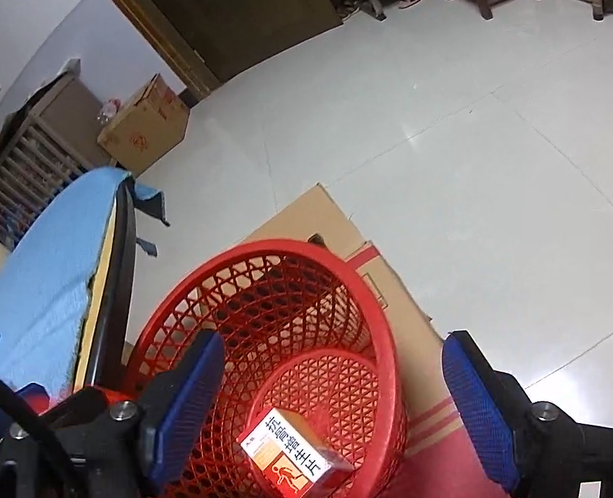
Input: please estimate depth for point (177,17)
[millimetres] Roughly is fine. Return JSON.
Output: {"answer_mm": 2041}
Input: At what distance from the camera does point (437,363) appear? [millimetres] Roughly is fine. Return JSON.
Output: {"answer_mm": 298}
Input: Can you estimate how far point (177,17) is from point (333,259)? [millimetres] Roughly is fine. Return JSON.
Output: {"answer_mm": 2489}
